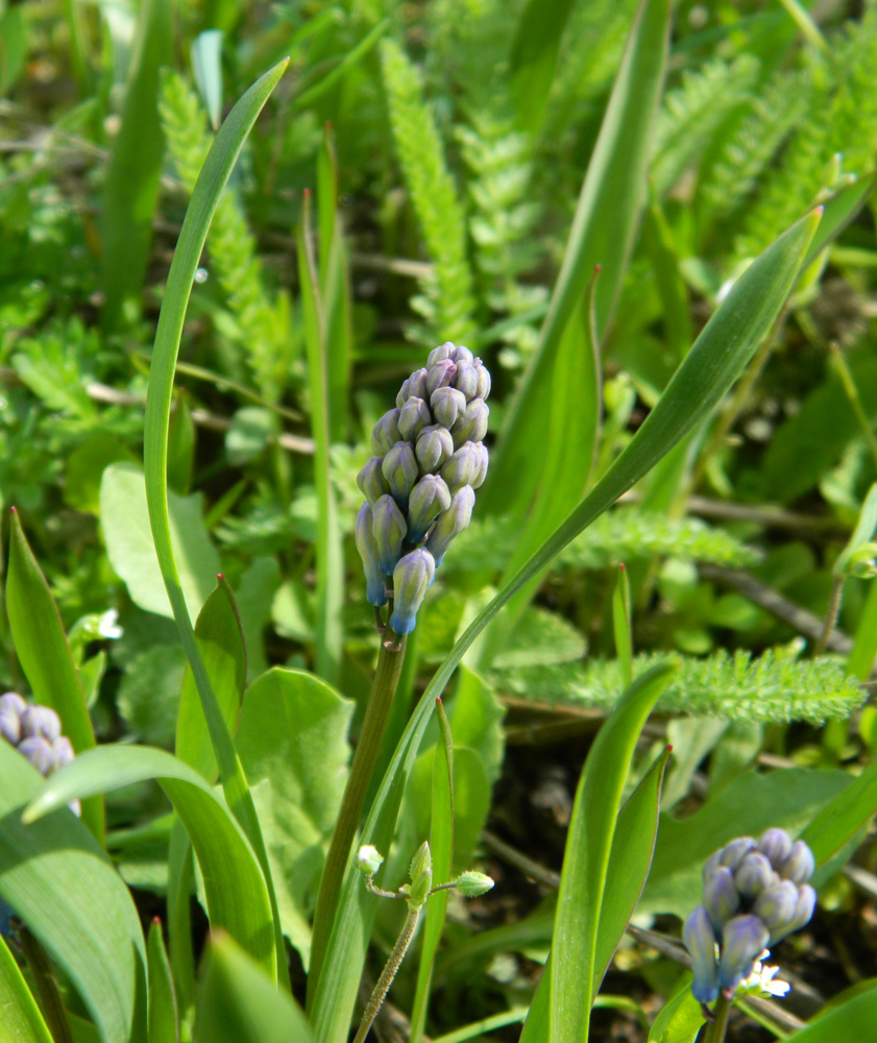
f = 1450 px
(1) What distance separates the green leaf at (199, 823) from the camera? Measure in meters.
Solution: About 0.151 meters.
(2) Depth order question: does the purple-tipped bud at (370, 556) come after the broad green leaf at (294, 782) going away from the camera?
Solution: Nope.
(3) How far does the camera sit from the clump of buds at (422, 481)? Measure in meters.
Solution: About 0.146 meters.
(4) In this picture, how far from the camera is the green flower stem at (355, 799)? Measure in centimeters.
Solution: About 16.2 centimeters.
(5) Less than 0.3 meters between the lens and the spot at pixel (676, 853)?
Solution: Yep.
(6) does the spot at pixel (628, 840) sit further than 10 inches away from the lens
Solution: Nope.
